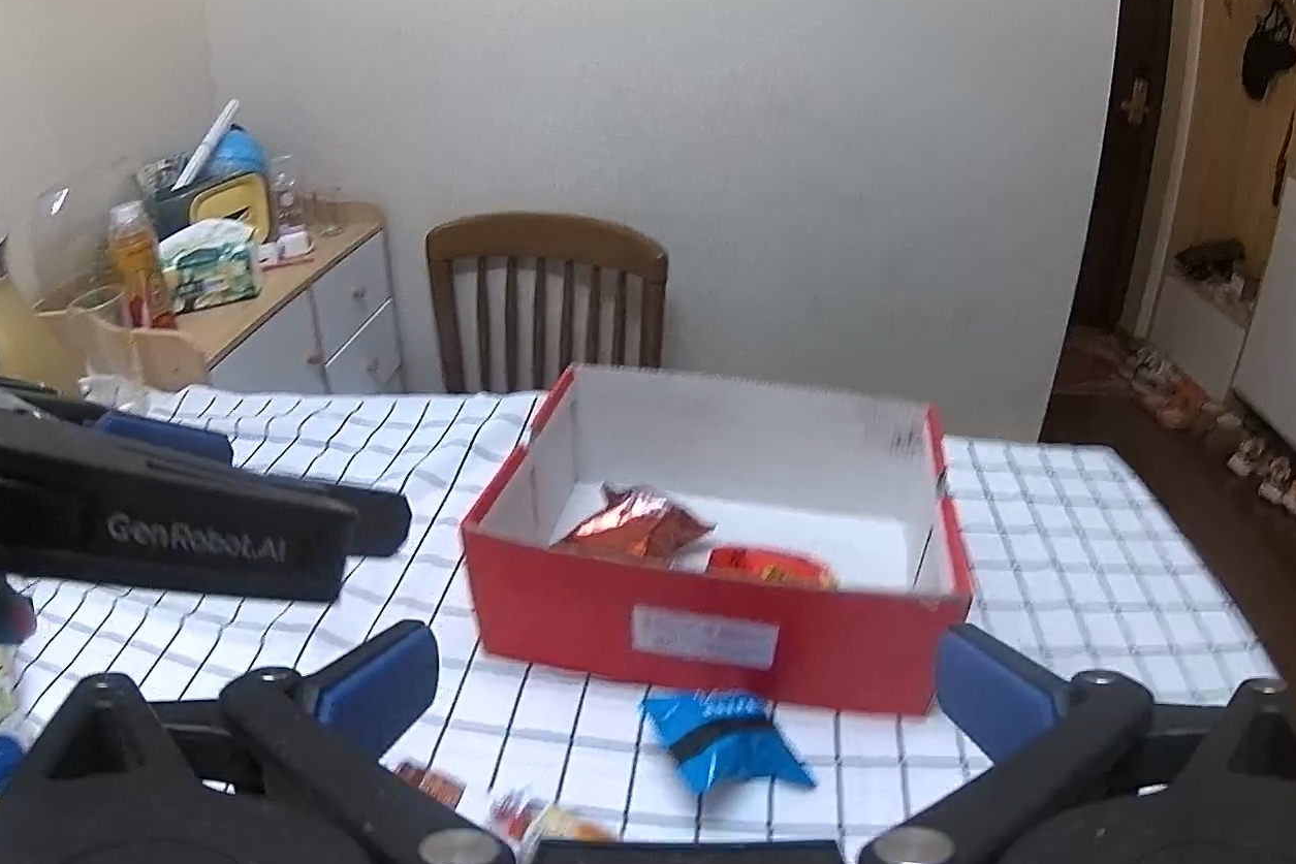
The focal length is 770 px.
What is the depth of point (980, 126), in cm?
113.6
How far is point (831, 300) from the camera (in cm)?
130.9
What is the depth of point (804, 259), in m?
1.272
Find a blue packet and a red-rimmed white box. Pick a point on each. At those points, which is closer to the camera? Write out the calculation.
Blue packet: at (720, 736), depth ≈ 35.8 cm
Red-rimmed white box: at (841, 479), depth ≈ 57.3 cm
Compare the depths: 35.8 < 57.3
Closer to the camera: blue packet
